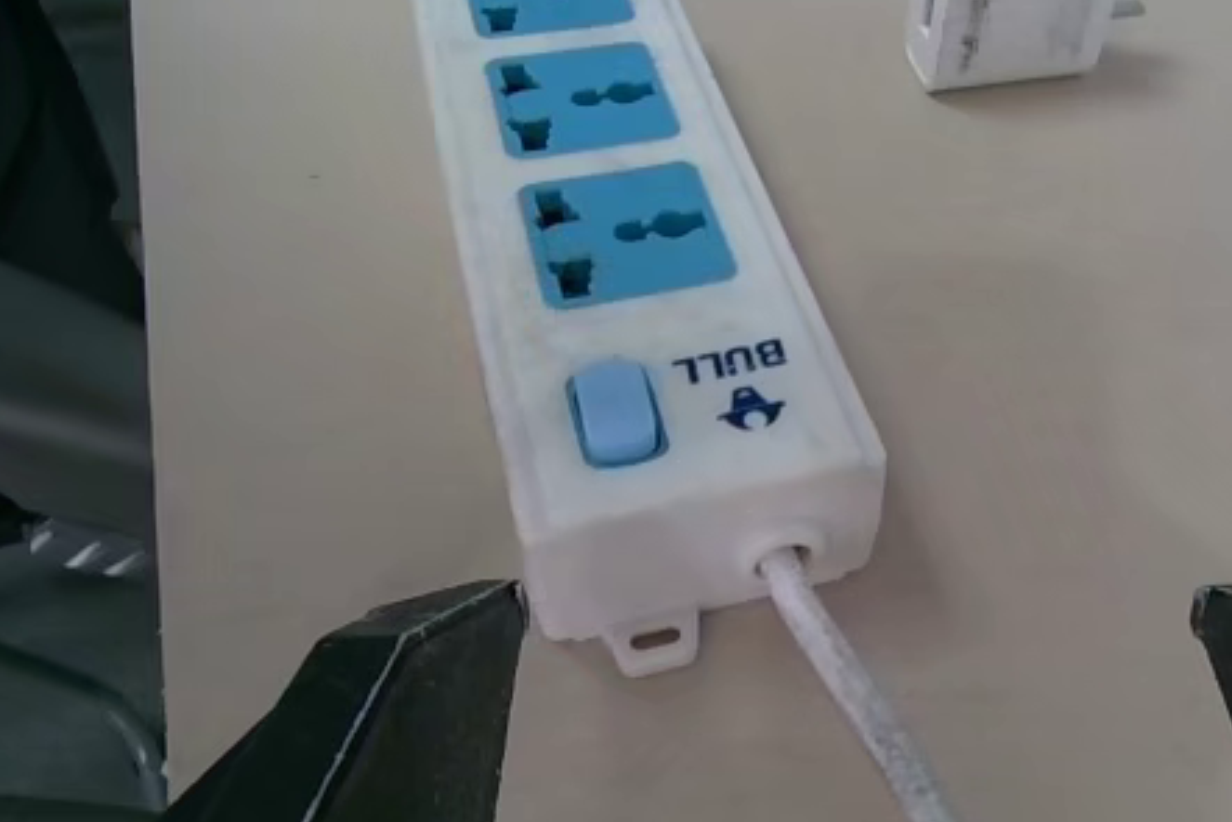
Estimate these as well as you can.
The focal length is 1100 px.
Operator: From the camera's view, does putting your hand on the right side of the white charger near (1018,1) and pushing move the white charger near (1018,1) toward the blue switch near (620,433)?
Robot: yes
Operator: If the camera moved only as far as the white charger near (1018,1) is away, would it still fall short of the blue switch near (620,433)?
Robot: no
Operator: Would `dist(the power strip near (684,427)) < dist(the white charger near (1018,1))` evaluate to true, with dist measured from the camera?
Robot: yes
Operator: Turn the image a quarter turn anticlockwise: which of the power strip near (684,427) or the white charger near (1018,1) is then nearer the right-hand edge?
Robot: the power strip
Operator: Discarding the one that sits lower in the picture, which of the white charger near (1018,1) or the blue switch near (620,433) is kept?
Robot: the white charger
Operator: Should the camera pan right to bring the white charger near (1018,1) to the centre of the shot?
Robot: yes
